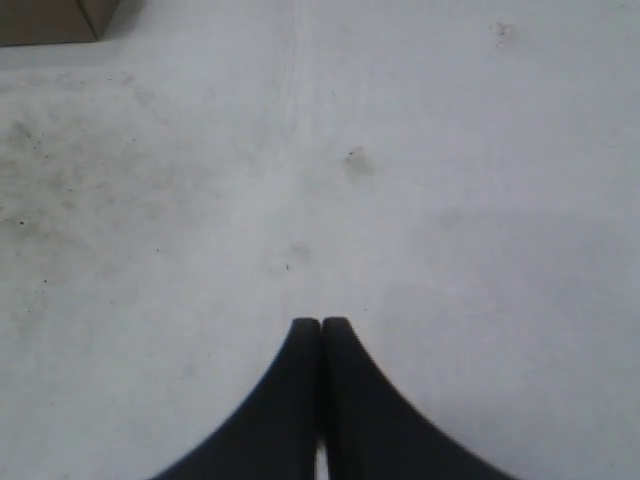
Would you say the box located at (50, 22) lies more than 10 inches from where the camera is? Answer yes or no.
yes
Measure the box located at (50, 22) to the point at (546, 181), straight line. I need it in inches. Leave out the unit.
13.3
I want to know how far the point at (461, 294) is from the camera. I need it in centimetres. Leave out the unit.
21.2
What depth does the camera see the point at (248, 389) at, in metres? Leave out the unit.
0.192
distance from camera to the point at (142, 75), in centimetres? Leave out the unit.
31.6
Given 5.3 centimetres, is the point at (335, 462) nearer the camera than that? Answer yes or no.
no
